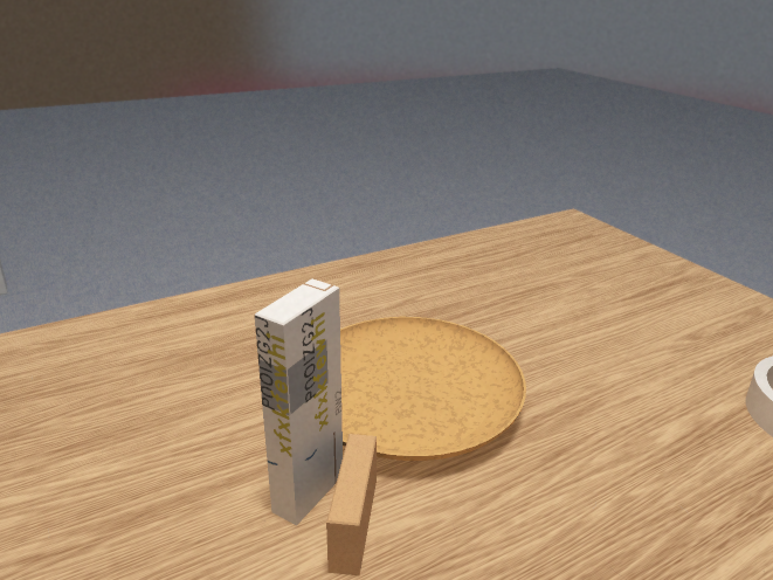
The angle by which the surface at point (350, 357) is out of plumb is 66 deg.
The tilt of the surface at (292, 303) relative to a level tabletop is 0 deg.
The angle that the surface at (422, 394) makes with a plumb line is 90 deg.
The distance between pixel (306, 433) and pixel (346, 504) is 0.042 meters.
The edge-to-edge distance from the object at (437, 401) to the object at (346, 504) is 0.004 meters.
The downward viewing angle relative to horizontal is 28 deg.
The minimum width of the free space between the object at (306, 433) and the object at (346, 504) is 0.005 meters.
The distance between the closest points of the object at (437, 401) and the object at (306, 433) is 0.007 meters.
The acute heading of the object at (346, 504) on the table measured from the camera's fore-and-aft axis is 6 deg.
